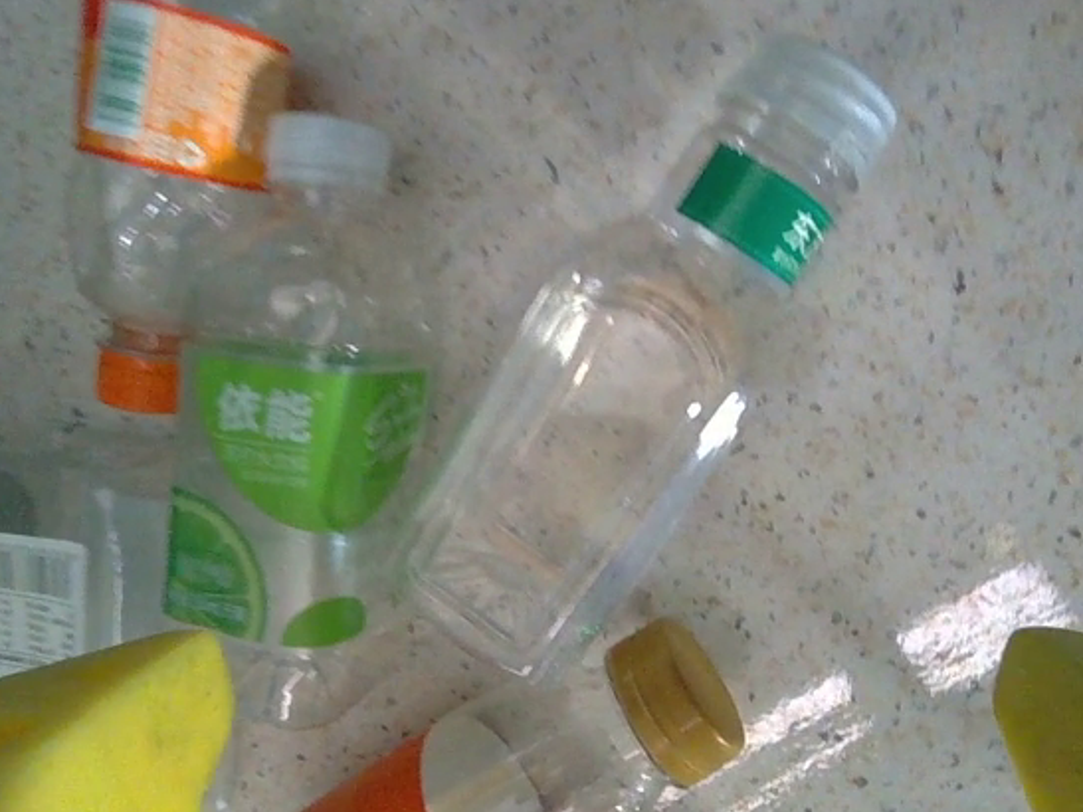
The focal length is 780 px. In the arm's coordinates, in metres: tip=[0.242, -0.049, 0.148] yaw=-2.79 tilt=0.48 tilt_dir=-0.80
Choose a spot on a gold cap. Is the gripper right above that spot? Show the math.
Gold cap: pixel (678, 704)
Going straight down, the gripper lands at: (705, 488)
Error right in the picture: about -0.003 m
Error up in the picture: about -0.047 m
Picture right, in the arm's axes = (cos(yaw), sin(yaw)) = (cos(-2.79), sin(-2.79)) = (-0.939, -0.344)
Picture up, in the arm's axes = (-sin(yaw), cos(yaw)) = (0.344, -0.939)
Move = error right * picture right + error up * picture up = -0.003 * (-0.939, -0.344) + (-0.047) * (0.344, -0.939) = (-0.013, 0.045) m
Goal = tip + move = (0.242, -0.049) + (-0.013, 0.045) = (0.229, -0.004) m
Distance to move = sqrt((-0.013)^2 + 0.045^2) = 0.047 m
Lined up (within 0.02 m)? 0.047 >= 0.02, so no
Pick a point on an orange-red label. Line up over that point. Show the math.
Orange-red label: pixel (181, 86)
Going straight down, the gripper lands at: (705, 488)
Error right in the picture: about -0.128 m
Error up in the picture: about 0.108 m
Picture right, in the arm's axes = (cos(yaw), sin(yaw)) = (cos(-2.79), sin(-2.79)) = (-0.939, -0.344)
Picture up, in the arm's axes = (-sin(yaw), cos(yaw)) = (0.344, -0.939)
Move = error right * picture right + error up * picture up = -0.128 * (-0.939, -0.344) + 0.108 * (0.344, -0.939) = (0.157, -0.057) m
Goal = tip + move = (0.242, -0.049) + (0.157, -0.057) = (0.399, -0.106) m
Distance to move = sqrt(0.157^2 + (-0.057)^2) = 0.167 m
Lined up before moving (within 0.02 m)? 0.167 >= 0.02, so no
